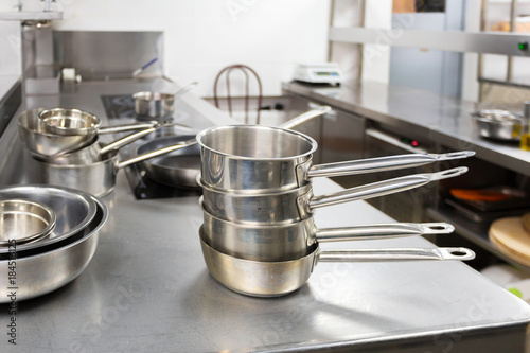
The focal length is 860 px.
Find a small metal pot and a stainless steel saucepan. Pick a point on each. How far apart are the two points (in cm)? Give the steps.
Small metal pot: at (305, 265), depth ≈ 120.2 cm
Stainless steel saucepan: at (282, 159), depth ≈ 115.4 cm
Difference in the image plane ≈ 15.2 cm
Depth difference = 120.2 − 115.4 = 4.8 cm
Distance = √(difference in the image plane² + depth difference²) = √(15.2² + 4.8²) = 15.9 cm
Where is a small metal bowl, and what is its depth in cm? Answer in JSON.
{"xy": [69, 122], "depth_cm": 170.6}
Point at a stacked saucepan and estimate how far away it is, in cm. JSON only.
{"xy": [286, 203], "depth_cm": 117.6}
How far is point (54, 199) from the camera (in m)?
1.341
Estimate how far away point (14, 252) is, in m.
1.143
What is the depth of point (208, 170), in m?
1.202
